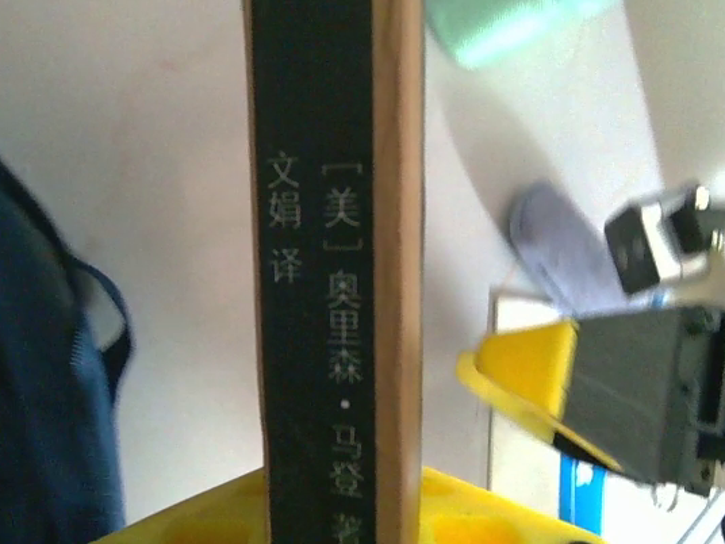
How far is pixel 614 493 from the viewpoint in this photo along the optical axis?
0.45 metres

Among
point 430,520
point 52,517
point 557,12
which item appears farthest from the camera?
point 557,12

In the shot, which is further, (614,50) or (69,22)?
(614,50)

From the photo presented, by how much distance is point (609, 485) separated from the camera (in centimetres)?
44.2

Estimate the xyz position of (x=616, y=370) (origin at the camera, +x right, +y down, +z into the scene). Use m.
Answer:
(0.084, 0.033, 0.178)

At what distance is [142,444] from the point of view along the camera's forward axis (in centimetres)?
23.6

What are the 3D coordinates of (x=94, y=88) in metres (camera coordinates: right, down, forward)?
(-0.122, -0.083, 0.237)

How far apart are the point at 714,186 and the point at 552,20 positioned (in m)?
0.35

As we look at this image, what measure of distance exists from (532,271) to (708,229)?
16.6 centimetres

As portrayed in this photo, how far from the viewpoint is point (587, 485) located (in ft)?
1.38

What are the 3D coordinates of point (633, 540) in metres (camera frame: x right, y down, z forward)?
(0.234, 0.232, 0.459)

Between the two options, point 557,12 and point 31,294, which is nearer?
point 31,294

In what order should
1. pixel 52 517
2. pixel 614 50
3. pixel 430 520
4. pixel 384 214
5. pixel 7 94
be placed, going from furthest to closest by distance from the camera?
pixel 614 50
pixel 7 94
pixel 52 517
pixel 430 520
pixel 384 214

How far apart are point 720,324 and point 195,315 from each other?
0.22 metres

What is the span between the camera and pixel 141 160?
0.810ft

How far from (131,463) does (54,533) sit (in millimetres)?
80

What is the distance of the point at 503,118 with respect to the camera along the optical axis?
40.1 centimetres

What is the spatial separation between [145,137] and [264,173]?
229mm

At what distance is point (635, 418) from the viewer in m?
0.18

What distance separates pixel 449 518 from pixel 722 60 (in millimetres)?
613

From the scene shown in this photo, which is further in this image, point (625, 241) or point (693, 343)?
point (625, 241)

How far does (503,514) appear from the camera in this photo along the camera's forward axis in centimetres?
7.0

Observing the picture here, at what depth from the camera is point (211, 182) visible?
266 mm
